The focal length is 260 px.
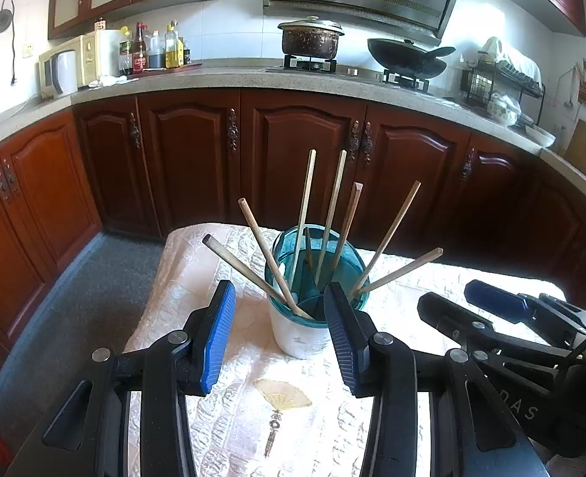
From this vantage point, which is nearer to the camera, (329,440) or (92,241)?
(329,440)

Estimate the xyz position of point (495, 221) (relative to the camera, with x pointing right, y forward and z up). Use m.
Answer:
(0.893, 0.900, 0.061)

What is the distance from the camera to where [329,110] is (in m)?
0.742

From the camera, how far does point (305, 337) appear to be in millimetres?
271

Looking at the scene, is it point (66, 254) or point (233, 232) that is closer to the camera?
point (233, 232)

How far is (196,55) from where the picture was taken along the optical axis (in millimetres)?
1075

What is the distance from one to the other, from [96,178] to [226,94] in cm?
76.2

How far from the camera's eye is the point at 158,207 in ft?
3.357

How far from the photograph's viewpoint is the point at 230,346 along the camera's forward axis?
13.01 inches

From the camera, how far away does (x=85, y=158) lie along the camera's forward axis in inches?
34.47

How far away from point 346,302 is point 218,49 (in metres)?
1.434

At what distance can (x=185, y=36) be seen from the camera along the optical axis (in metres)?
1.000

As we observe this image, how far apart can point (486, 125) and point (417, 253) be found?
1.966 feet

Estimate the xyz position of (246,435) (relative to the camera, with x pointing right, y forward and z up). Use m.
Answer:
(-0.049, 0.237, -0.227)

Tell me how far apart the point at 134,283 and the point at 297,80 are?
3.396ft

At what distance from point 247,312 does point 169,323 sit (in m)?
0.117

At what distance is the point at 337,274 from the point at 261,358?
0.495ft

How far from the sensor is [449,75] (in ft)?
3.339

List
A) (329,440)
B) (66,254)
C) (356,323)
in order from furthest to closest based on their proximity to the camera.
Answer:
(66,254), (329,440), (356,323)

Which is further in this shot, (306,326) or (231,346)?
(231,346)

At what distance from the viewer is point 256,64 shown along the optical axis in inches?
41.54

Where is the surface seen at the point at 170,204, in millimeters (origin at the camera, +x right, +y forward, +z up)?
(-512, 1013, 141)

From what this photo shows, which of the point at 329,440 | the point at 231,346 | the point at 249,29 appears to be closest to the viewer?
the point at 329,440
